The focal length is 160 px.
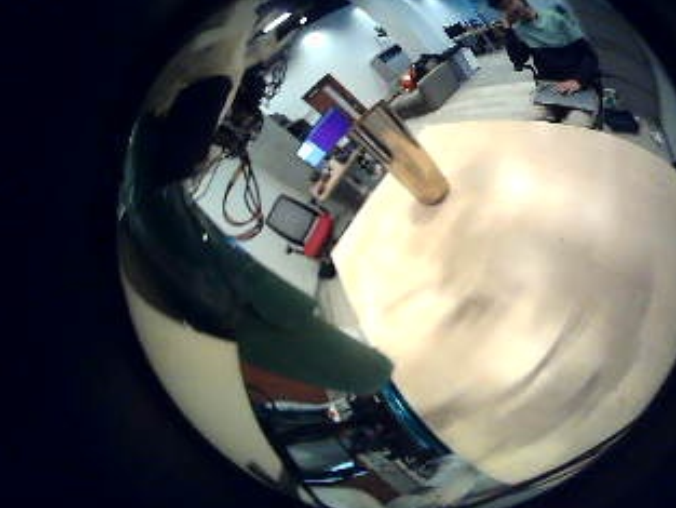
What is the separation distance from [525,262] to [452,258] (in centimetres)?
14.9

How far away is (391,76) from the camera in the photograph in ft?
7.48

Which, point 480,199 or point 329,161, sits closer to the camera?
point 480,199

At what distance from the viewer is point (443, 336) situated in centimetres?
25.0

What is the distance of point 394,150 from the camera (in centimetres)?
26.9

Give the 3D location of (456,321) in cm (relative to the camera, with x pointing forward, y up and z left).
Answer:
(23.6, -13.6, -20.1)

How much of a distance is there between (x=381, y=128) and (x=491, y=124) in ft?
1.34

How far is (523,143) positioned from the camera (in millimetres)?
146

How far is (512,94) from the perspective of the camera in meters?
0.47

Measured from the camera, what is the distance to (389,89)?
265.8 centimetres

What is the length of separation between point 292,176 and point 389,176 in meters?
1.96

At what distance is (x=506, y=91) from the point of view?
0.54 meters

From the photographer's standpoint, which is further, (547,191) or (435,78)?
(435,78)

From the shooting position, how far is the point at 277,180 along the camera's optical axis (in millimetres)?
2208

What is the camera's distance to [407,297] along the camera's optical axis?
355 millimetres

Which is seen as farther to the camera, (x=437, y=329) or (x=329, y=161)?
(x=329, y=161)

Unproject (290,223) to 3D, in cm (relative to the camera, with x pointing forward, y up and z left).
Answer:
(198.8, 33.5, 57.2)

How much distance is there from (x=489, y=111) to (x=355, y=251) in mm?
2147

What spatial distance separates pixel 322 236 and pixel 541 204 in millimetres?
1655

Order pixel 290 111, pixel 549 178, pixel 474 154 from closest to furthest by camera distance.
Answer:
pixel 549 178, pixel 474 154, pixel 290 111

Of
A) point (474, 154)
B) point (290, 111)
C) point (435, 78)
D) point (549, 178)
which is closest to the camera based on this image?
point (549, 178)

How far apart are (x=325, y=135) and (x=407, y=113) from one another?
2048 mm

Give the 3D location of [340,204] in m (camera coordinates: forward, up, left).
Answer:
(2.481, 0.748, -0.006)
